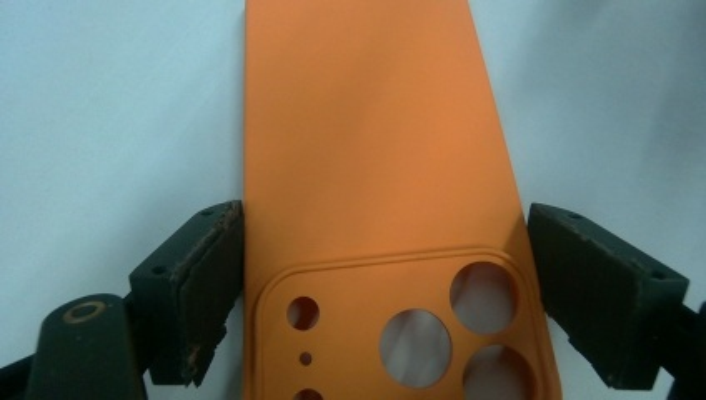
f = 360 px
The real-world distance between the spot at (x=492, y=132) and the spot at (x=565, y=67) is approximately 0.060 meters.
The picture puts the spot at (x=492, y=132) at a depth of 0.091 meters.
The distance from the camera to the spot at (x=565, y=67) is 0.126 meters.
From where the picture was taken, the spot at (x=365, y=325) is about 0.074 meters away.
